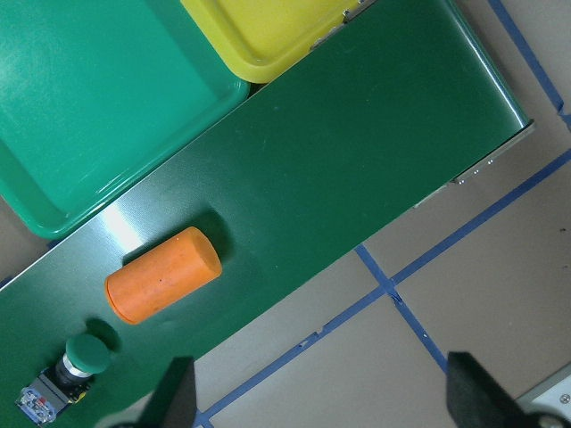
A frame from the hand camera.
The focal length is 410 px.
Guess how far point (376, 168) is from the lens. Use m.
Approximately 0.333 metres.
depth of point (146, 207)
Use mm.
Approximately 341 millimetres.
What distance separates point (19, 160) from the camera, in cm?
Approximately 40.0 centimetres.
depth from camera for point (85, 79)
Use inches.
Approximately 15.3 inches.
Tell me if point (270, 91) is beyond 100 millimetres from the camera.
Yes.
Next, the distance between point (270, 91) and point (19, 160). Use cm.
Approximately 26.1 centimetres.
